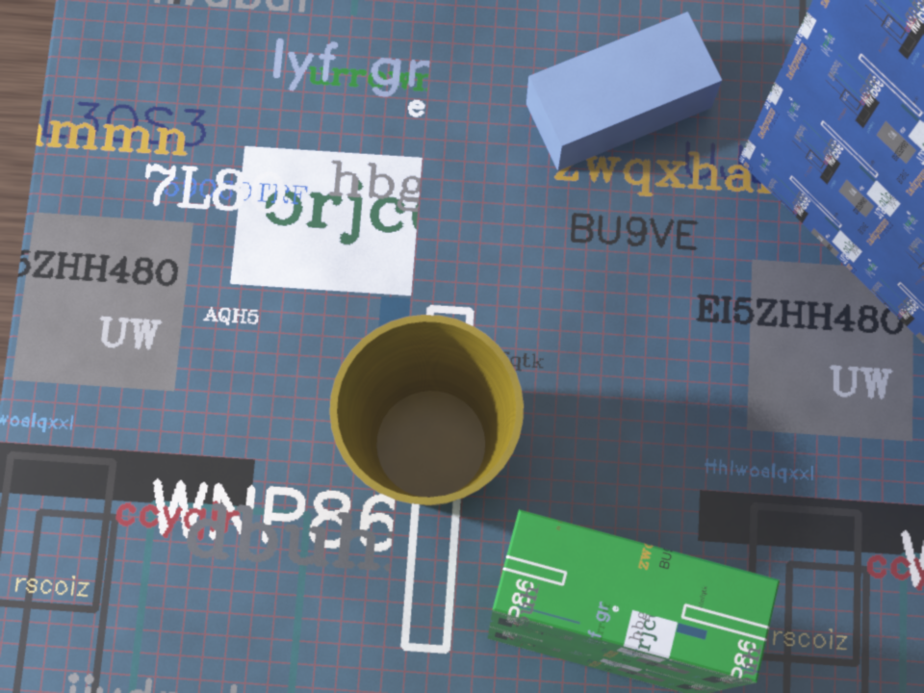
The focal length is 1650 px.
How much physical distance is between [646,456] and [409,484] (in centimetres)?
11.0

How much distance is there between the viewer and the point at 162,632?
74.3cm

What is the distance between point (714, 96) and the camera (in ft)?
2.580

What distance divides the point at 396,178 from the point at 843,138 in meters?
0.219

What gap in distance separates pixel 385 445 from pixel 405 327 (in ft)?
0.287

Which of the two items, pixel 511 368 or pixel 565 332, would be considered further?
pixel 565 332

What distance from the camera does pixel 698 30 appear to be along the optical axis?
0.811 meters

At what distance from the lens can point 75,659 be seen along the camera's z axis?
74.1 cm

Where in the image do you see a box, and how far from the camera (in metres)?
(631, 607), 0.582 metres

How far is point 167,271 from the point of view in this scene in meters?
0.783

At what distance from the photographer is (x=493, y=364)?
695 mm

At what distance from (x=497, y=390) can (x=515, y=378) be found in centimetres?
3.0

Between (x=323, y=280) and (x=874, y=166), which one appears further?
(x=323, y=280)

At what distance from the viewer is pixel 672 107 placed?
77.5 centimetres

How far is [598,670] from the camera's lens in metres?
0.739

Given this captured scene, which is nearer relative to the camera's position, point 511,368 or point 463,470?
point 511,368

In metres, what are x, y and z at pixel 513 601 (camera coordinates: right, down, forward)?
(0.018, 0.090, 0.583)

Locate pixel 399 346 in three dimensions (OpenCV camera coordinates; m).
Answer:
(-0.027, 0.000, 0.707)
